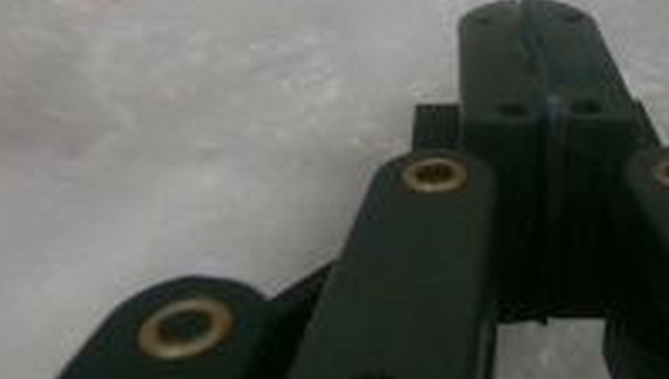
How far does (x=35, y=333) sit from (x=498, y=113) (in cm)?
7.0

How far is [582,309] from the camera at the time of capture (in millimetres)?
86

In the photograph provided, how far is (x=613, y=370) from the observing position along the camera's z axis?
0.292 feet

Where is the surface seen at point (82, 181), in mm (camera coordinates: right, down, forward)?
(-37, -2, 121)

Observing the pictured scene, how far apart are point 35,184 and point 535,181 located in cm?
7.7

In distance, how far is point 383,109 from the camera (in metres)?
0.123

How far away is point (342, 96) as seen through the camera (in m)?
0.124

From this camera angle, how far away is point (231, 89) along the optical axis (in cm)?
12.7

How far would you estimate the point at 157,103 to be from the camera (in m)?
0.126

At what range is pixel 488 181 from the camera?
0.247ft

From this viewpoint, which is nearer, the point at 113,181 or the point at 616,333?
the point at 616,333

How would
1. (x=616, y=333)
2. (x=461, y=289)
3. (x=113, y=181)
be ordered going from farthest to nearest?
1. (x=113, y=181)
2. (x=616, y=333)
3. (x=461, y=289)

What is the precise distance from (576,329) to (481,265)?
0.135 ft

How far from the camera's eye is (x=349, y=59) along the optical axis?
5.01 inches

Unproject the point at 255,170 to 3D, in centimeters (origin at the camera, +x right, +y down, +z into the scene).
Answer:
(-1.2, -0.3, 12.0)

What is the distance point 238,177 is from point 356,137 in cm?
1.9

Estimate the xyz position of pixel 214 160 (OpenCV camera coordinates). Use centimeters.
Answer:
(-1.8, -0.5, 12.1)

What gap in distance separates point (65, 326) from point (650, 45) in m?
0.103

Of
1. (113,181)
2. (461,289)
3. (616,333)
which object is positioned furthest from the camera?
(113,181)

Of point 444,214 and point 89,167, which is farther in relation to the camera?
point 89,167

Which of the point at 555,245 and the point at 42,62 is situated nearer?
the point at 555,245

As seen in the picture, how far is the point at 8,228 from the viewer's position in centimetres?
11.9
